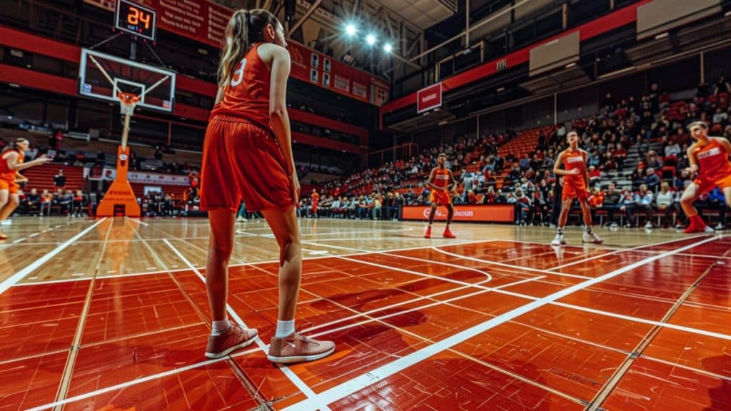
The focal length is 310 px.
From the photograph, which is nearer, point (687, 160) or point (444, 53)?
point (687, 160)

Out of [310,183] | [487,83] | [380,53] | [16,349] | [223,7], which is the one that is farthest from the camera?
[310,183]

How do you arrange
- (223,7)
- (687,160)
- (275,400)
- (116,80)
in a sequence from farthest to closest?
(223,7) → (116,80) → (687,160) → (275,400)

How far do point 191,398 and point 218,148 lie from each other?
0.93 metres

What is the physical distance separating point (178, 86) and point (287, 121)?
84.3 feet

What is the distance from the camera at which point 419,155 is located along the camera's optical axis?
89.7 feet

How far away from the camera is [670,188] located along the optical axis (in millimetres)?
10281

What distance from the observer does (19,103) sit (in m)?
20.5

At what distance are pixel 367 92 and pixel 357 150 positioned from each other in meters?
7.76

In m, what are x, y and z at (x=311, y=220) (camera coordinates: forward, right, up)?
(17.23, -2.98, -0.85)

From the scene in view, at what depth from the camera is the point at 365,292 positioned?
2.27 m

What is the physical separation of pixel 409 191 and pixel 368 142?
14864 millimetres

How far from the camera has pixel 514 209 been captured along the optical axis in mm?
12164

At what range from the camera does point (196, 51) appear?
24.1 m

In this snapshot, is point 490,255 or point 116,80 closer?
point 490,255

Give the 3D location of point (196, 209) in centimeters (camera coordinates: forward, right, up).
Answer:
(2081, -1126, -26)

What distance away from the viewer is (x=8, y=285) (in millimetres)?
2307

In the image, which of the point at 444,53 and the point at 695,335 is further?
the point at 444,53

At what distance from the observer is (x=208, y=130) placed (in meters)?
1.35

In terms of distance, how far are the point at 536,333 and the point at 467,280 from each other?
3.63 ft

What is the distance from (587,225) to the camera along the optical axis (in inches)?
211

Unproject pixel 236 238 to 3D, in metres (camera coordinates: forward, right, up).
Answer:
(5.93, -2.45, -0.63)

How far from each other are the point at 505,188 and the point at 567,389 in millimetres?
15323
